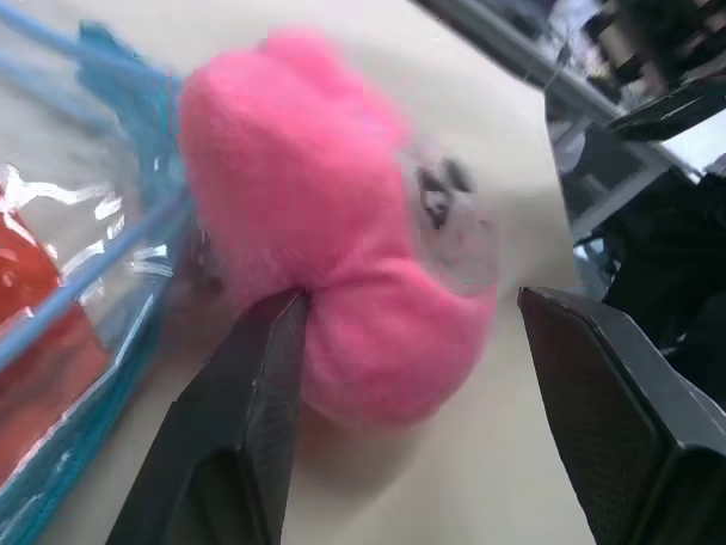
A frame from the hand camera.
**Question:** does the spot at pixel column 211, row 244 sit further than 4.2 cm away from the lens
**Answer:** Yep.

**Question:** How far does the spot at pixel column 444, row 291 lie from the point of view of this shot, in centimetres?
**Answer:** 9.4

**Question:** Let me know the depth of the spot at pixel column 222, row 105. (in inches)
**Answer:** 3.3

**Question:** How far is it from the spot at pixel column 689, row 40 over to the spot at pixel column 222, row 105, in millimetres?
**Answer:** 205

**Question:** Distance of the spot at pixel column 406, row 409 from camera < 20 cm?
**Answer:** Yep.

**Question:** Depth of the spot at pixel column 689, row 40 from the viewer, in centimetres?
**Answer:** 19.2

